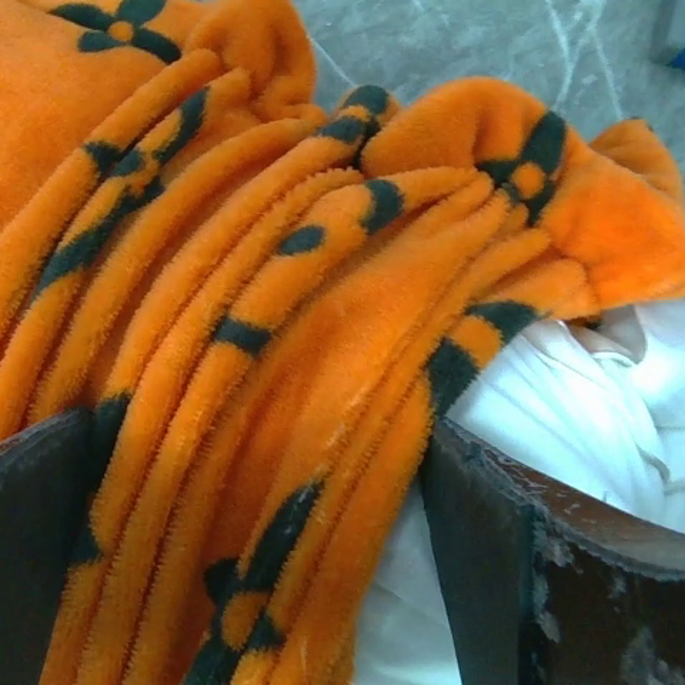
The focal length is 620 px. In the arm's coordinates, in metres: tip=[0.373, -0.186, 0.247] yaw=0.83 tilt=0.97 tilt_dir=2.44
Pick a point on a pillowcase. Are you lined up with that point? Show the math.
Pillowcase: pixel (247, 357)
Going straight down, the gripper lands at: (254, 418)
Gap right in the image ≈ 0.001 m
Gap up in the image ≈ 0.013 m
Image right, in the arm's axes = (cos(yaw), sin(yaw)) = (cos(0.83), sin(0.83)) = (0.675, 0.738)
Image up, in the arm's axes = (-sin(yaw), cos(yaw)) = (-0.738, 0.675)
Move = gap right · image right + gap up · image up = 0.001 · (0.675, 0.738) + 0.013 · (-0.738, 0.675) = (-0.009, 0.010) m
New position = tip + move = (0.373, -0.186) + (-0.009, 0.010) = (0.364, -0.176) m
Length of the move = √((-0.009)² + 0.010²) = 0.013 m
Lined up (within 0.02 m)? 0.013 < 0.02, so yes
